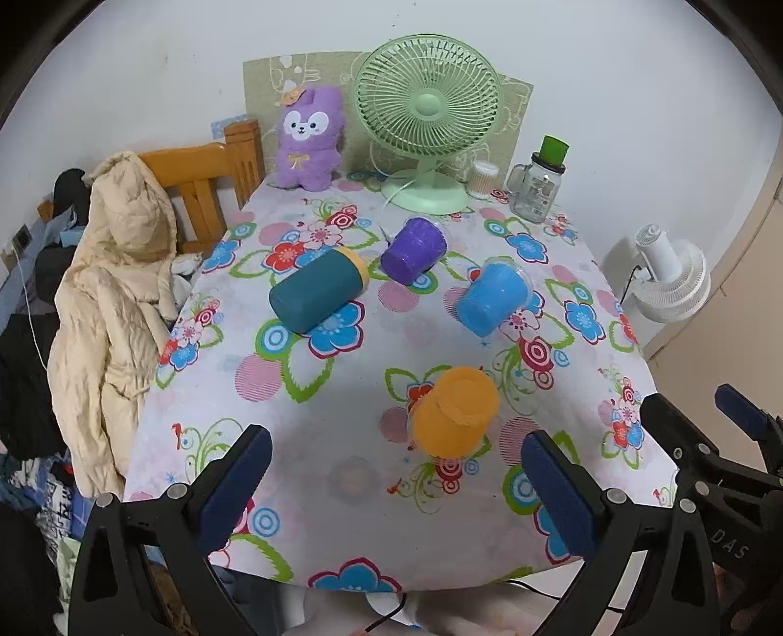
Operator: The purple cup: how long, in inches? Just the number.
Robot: 3.6
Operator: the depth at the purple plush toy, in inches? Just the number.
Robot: 17.1
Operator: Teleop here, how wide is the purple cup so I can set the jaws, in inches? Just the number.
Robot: 2.4
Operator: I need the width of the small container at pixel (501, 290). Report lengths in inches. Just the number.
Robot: 2.4
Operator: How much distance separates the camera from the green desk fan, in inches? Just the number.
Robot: 12.0
